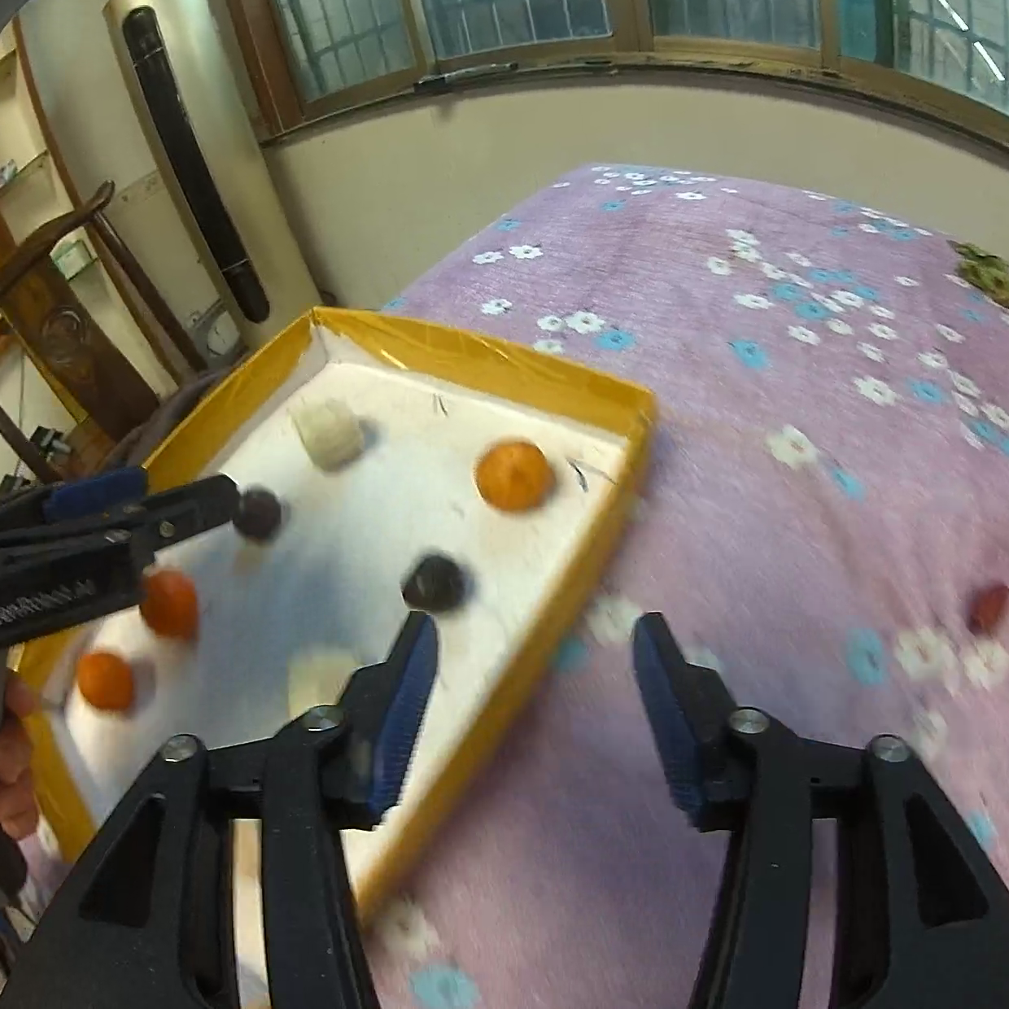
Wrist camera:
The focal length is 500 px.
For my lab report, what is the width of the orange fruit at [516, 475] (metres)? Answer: Roughly 0.032m.
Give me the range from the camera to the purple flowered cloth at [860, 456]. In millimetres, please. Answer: 213mm, roughly.
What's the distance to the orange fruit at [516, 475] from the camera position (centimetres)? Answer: I'd say 20.8cm.
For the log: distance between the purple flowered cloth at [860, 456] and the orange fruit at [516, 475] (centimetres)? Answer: approx 17.3cm
